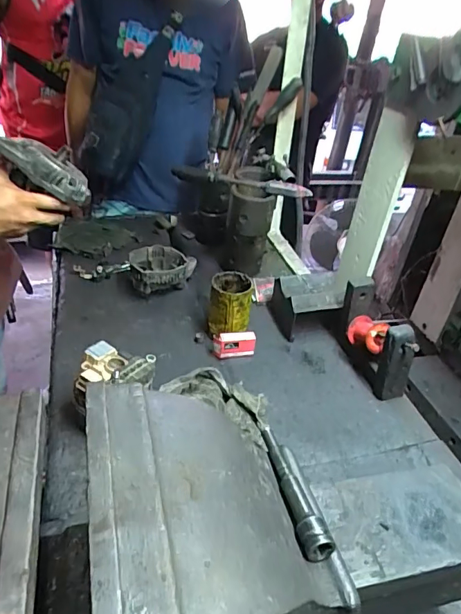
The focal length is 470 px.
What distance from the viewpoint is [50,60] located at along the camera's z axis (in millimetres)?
1352

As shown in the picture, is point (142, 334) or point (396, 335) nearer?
point (396, 335)

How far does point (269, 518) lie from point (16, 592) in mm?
179

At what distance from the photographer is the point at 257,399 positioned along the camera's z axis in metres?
0.701

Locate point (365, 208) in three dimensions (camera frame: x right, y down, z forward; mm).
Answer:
(318, -233, 1100)

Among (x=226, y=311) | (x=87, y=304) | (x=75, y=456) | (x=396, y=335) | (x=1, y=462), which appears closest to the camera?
(x=1, y=462)

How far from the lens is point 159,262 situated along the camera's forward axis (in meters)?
1.052

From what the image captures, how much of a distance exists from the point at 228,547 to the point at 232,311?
55.2 centimetres

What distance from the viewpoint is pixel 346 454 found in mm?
699

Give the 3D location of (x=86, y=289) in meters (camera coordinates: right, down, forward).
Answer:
(-0.310, -0.039, 1.008)

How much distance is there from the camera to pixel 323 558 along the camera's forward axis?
1.199 ft

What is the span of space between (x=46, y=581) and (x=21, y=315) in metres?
1.981

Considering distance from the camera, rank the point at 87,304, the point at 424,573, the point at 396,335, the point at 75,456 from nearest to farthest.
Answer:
the point at 424,573, the point at 75,456, the point at 396,335, the point at 87,304

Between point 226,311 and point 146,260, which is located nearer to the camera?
point 226,311

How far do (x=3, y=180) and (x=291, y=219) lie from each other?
28.05 inches

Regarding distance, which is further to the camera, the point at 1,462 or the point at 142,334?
the point at 142,334

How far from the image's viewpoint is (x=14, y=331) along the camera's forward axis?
6.979 ft

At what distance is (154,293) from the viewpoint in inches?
39.06

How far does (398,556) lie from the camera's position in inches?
16.31

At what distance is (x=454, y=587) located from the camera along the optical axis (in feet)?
1.525

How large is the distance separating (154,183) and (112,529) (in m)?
1.244

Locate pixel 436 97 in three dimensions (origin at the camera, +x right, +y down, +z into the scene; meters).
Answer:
(0.378, -0.384, 0.859)

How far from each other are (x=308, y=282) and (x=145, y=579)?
0.717 m
